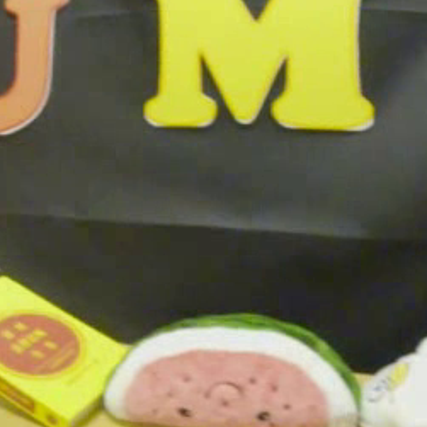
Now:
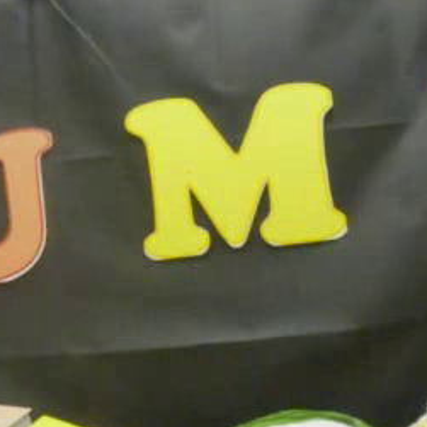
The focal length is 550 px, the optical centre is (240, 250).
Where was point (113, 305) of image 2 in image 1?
[104, 170]
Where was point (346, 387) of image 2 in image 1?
[338, 307]
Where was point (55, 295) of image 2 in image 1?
[50, 153]
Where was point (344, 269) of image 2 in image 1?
[362, 166]
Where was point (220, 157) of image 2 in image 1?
[238, 23]
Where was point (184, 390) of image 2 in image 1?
[160, 275]
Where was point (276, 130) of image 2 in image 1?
[304, 1]
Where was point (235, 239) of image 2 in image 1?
[244, 114]
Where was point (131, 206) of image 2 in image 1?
[138, 67]
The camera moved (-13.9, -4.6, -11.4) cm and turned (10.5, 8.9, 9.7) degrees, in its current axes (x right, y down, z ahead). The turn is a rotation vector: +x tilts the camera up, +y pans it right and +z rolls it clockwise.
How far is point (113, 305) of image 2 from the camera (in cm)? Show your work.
Same point in image 1: (104, 170)
Lens distortion: too large to triangulate
Estimated depth ≈ 94.2 cm
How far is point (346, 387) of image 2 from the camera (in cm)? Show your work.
Same point in image 1: (338, 307)
Lens distortion: too large to triangulate
Estimated depth ≈ 94.0 cm
